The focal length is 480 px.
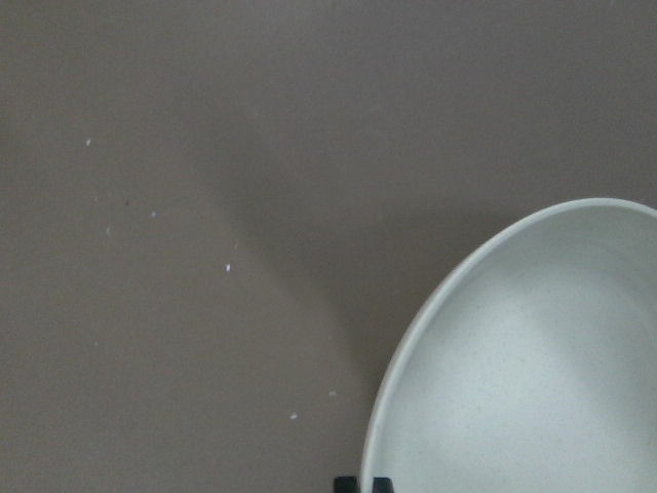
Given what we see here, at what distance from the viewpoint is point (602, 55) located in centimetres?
22.0

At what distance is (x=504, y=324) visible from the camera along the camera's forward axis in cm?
19.0

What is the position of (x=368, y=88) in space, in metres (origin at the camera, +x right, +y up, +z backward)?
(0.016, 0.067, -0.200)

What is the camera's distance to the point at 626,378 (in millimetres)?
204

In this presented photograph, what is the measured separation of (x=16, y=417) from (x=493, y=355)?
0.18 meters

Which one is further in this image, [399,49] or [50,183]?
[399,49]

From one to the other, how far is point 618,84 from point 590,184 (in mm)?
49

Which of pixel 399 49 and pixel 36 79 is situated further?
pixel 399 49

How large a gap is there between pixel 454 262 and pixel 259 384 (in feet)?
0.31

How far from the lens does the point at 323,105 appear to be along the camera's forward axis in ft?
0.64

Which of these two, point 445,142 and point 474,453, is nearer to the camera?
point 474,453

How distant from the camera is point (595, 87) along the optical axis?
0.22 meters

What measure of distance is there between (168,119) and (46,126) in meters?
0.04

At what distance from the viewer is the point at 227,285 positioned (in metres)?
0.19

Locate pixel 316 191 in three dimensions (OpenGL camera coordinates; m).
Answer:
(-0.005, 0.024, -0.195)

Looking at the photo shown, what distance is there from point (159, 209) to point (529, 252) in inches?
5.70

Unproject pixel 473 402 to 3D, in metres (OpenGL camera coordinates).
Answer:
(0.056, -0.060, -0.186)

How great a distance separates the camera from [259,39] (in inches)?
7.55

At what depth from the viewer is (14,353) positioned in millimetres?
174

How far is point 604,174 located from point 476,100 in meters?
0.07

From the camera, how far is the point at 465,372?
0.19 meters
